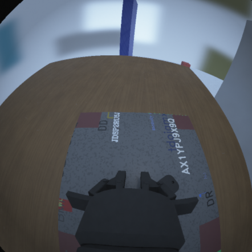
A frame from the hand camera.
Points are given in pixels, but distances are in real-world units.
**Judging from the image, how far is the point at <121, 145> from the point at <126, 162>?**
~28 mm

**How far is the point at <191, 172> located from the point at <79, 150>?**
~173 mm

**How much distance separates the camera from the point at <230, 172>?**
~122 mm

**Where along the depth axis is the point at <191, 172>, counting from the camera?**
~132 mm

